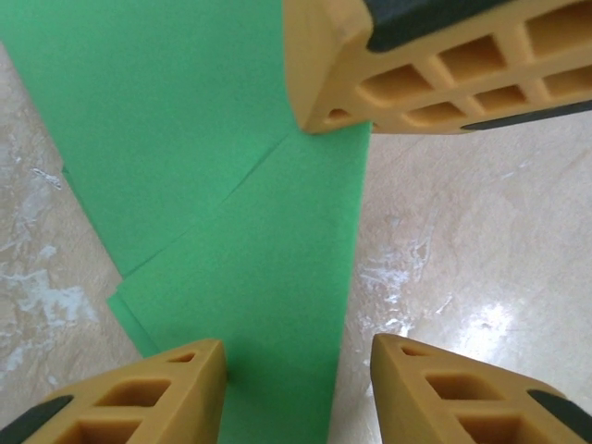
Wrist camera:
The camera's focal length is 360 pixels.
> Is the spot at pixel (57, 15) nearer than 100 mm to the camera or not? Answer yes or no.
No.
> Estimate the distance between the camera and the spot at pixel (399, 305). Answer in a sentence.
It's about 123 mm away.
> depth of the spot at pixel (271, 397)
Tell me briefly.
About 108 mm.
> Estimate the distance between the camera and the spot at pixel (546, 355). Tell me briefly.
Roughly 123 mm from the viewpoint.
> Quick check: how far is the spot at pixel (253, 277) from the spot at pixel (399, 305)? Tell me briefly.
Best guess: 52 mm.
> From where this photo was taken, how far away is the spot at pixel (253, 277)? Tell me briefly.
108 mm or so.
